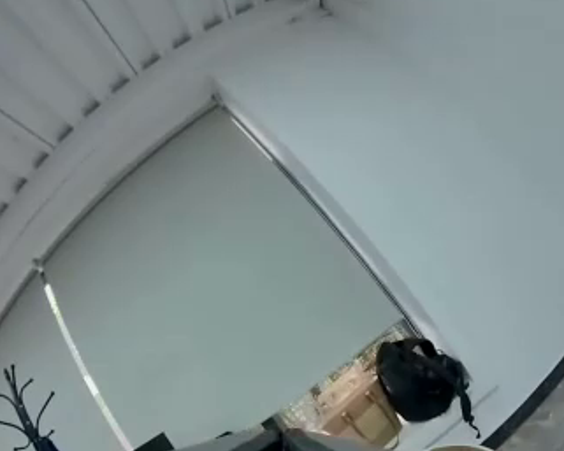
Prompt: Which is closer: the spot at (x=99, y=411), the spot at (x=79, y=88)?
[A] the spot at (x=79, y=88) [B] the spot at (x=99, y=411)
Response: [B] the spot at (x=99, y=411)

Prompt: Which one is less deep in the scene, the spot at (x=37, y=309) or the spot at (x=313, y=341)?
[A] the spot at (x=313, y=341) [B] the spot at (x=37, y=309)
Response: [A] the spot at (x=313, y=341)

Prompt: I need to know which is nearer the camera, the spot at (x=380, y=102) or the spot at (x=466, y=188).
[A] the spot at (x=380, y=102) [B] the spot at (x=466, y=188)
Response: [B] the spot at (x=466, y=188)

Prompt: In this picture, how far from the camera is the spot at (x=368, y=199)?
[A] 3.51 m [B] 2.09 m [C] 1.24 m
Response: [C] 1.24 m

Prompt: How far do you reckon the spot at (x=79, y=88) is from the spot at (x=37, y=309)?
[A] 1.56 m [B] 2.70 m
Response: [A] 1.56 m

